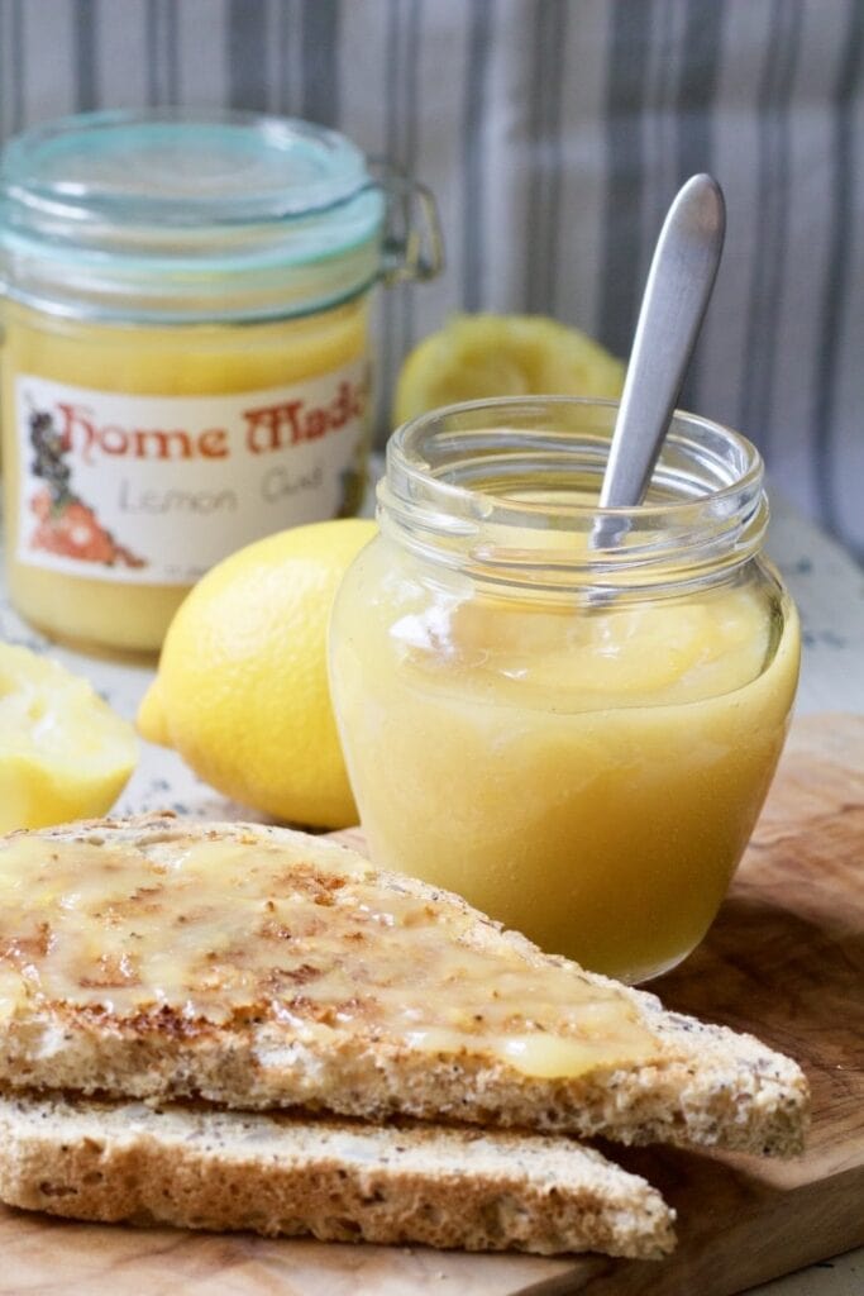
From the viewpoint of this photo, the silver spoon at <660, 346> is four hundred eighty-five millimetres away.
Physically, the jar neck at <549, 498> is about sixty-four millimetres in length.
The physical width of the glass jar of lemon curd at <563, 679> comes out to seventy-six millimetres.
